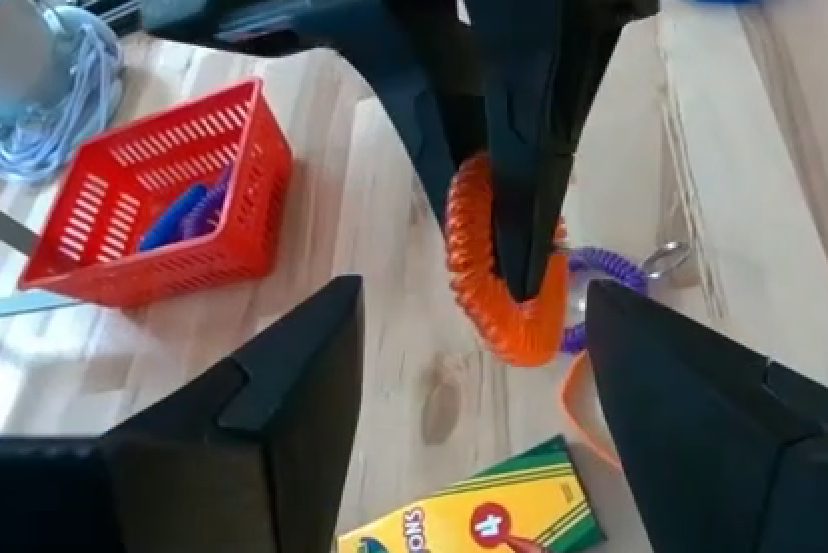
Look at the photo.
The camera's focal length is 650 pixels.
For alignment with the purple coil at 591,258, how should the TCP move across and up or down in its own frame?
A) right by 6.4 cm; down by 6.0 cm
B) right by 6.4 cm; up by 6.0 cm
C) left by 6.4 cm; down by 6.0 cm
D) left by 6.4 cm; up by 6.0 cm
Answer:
A
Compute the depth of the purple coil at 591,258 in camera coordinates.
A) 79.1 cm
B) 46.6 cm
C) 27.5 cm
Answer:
C
